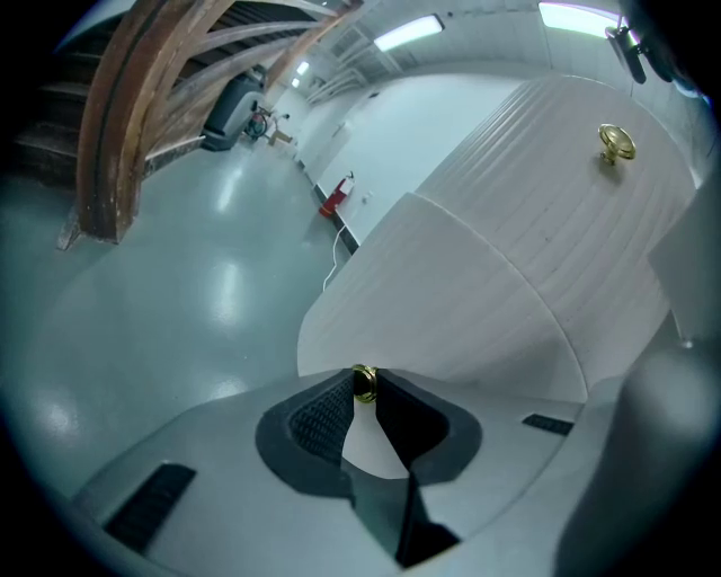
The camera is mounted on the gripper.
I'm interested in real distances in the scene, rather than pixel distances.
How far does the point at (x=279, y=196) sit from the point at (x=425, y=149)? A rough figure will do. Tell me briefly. Straight line: 48 inches.
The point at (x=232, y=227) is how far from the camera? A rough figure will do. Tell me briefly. About 25 inches from the camera.
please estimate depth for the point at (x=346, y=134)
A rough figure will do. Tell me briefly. It's about 80 inches away.
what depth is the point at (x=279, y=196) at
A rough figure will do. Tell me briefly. 48 inches, roughly.
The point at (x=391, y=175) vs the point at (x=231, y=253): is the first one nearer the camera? No.
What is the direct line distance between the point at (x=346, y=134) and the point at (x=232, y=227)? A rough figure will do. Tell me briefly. Looks like 97 inches.
